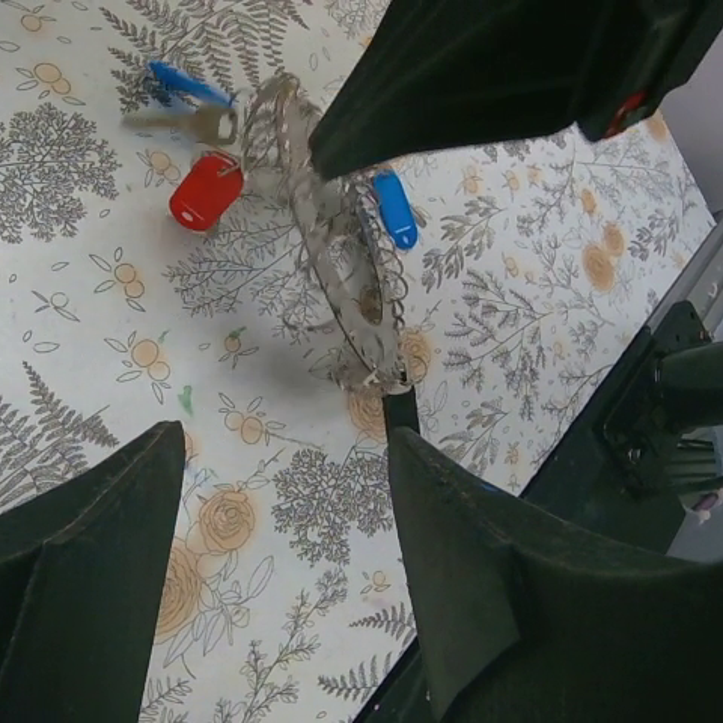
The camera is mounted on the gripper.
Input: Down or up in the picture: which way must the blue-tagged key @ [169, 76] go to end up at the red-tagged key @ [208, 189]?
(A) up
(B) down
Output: (B)
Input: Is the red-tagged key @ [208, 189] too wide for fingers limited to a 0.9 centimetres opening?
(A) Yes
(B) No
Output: (A)
